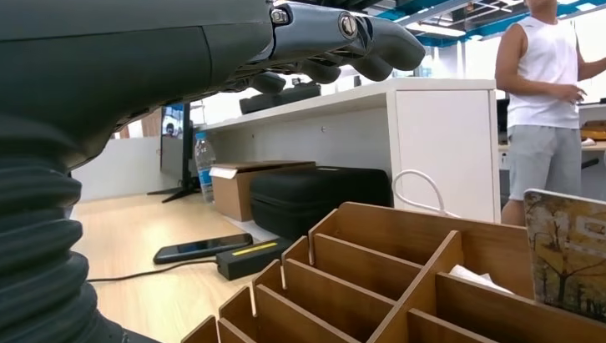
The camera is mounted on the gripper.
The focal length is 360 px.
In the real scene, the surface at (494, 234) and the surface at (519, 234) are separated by 0.012m, point to point.
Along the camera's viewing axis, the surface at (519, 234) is 0.166m out.
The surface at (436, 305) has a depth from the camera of 0.172m.
